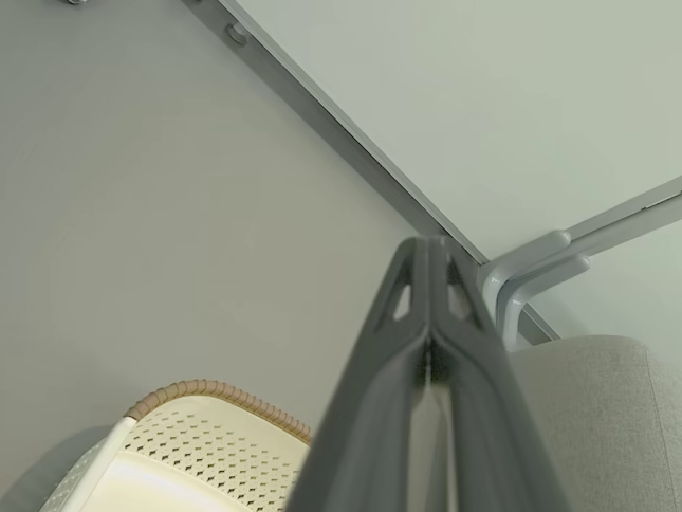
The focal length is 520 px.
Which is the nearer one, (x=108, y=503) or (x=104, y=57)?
(x=108, y=503)

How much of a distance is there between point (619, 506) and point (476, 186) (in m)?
0.503

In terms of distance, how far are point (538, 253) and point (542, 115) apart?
268 millimetres

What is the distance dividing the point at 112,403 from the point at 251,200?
306mm

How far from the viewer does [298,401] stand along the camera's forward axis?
646 millimetres

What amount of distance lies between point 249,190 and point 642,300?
738 mm

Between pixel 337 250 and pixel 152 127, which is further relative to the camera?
pixel 337 250

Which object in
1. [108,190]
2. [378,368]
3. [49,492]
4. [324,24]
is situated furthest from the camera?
[324,24]

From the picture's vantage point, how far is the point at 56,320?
512 millimetres

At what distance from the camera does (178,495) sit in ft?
1.678

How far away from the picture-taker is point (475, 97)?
726mm

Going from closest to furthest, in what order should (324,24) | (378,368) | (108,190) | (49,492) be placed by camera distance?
(378,368) < (49,492) < (108,190) < (324,24)

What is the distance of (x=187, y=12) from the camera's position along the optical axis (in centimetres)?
77.4

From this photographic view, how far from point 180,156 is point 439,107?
370 mm

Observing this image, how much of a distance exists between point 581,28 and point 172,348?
624mm

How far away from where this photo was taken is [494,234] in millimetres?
897

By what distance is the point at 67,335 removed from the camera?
0.513 meters

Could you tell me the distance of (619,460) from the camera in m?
0.541

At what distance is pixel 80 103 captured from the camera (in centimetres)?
60.6

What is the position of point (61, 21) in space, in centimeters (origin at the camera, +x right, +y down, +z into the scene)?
(-32.5, -27.6, 62.8)

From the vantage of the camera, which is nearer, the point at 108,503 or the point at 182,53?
the point at 108,503

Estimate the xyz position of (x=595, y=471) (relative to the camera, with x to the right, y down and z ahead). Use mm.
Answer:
(281, 239, 547)

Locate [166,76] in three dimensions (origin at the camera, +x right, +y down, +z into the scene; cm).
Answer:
(-22.7, -23.7, 70.0)
